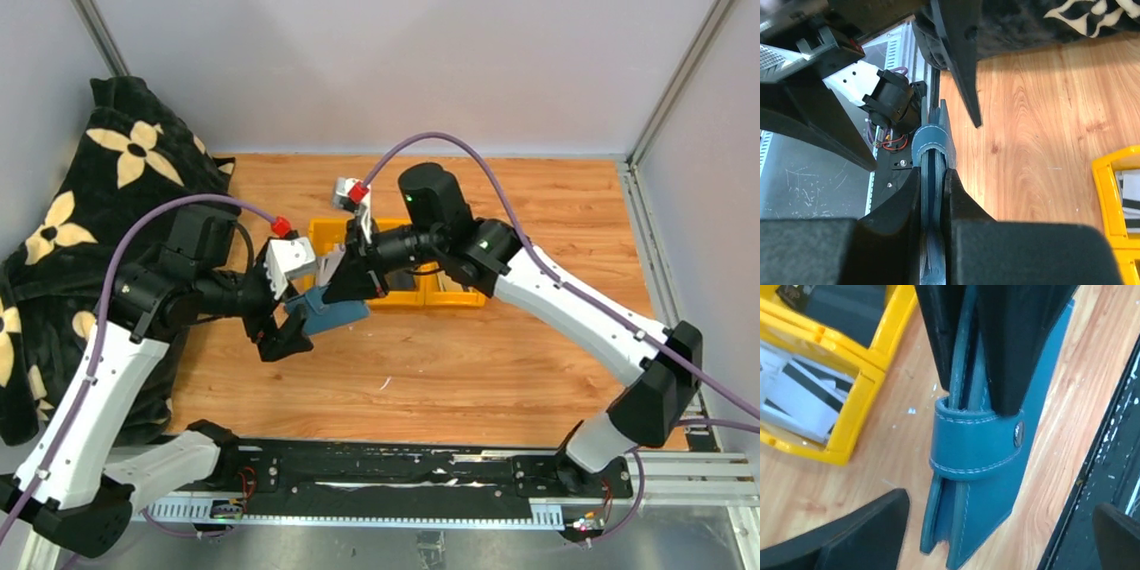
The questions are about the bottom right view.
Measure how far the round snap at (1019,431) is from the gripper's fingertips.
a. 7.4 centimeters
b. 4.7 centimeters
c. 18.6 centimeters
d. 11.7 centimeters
b

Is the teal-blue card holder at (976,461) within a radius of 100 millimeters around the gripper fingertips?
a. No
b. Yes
b

